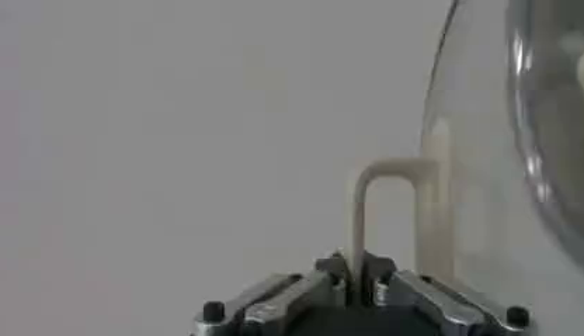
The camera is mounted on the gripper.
Q1. how far away is the surface at 214,56 from the camera in this shot
A1. 20.4 inches.

Q2. how far away is the single pale handle at 397,214 from the camera in this shot
A2. 19.3 inches.

Q3. how far away is the surface at 383,104 from the camera in this shot
A3. 19.6 inches.

